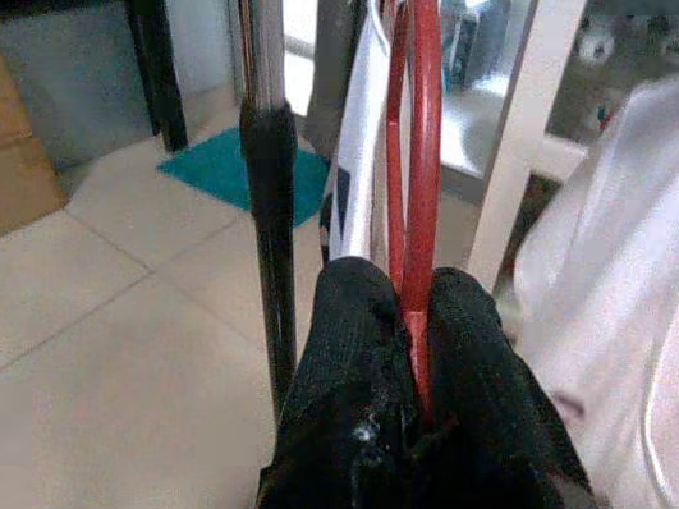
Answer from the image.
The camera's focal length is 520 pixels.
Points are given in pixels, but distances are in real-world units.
Q1. Can you measure pixel [574, 377] to pixel [427, 266]? A rough figure will do.
A1. roughly 245 mm

Q2. Checking: how far is pixel [450, 275] from my camera right now? A rough figure will do.
A2. roughly 89 mm

Q3. Looking at this photo, what's the depth of pixel [574, 377]? A rough figure will do.
A3. roughly 286 mm

Q4. What is the depth value of pixel [255, 22]? A rough figure will do.
A4. roughly 236 mm

Q5. Could you figure out which of pixel [427, 266] and pixel [275, 349] is farther away?
A5. pixel [275, 349]

Q6. What distance is there between pixel [69, 404] and pixel [664, 178]? A rough figure will do.
A6. roughly 989 mm

